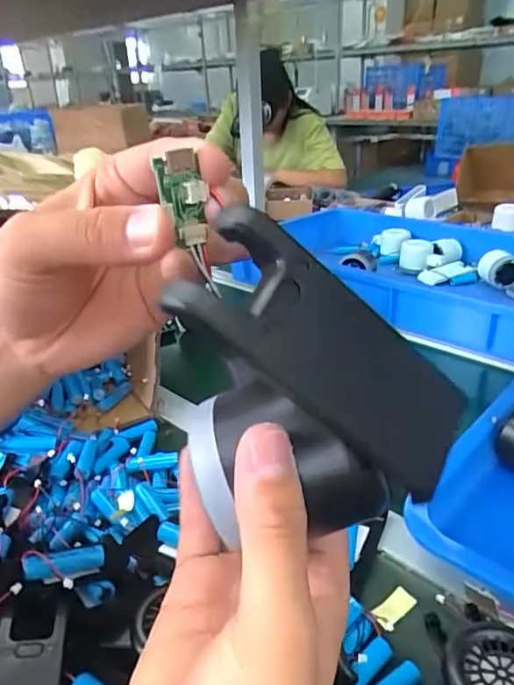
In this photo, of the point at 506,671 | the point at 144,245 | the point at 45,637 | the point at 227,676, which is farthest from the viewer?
the point at 45,637

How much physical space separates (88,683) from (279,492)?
8.92 inches

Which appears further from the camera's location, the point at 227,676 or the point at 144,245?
the point at 144,245

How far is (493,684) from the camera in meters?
0.26

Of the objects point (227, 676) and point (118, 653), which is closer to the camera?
point (227, 676)

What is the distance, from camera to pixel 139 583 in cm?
35.2

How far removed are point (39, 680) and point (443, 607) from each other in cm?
25.6

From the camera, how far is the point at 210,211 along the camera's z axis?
0.525 feet

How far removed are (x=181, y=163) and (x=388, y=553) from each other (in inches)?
14.05

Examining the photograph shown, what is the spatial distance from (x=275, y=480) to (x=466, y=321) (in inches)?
23.99

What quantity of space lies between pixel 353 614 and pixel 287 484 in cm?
25.2

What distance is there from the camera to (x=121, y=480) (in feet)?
1.53

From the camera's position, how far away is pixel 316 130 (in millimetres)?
1767

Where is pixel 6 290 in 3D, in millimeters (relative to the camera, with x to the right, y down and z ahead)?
(-91, -19, 187)

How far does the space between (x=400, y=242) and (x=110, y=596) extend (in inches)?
34.40

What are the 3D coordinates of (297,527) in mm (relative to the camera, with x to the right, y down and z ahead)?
(11, 50, 138)

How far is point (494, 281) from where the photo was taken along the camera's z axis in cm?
89.2

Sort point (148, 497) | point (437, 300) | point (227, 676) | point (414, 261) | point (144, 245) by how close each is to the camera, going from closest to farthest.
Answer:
point (227, 676) < point (144, 245) < point (148, 497) < point (437, 300) < point (414, 261)

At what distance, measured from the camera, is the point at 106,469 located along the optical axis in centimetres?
49.2

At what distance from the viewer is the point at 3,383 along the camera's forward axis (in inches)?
8.87

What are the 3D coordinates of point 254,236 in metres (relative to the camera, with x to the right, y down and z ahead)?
(-0.001, -0.029, 0.141)

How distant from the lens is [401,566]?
397 mm

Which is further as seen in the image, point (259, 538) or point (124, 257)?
point (124, 257)
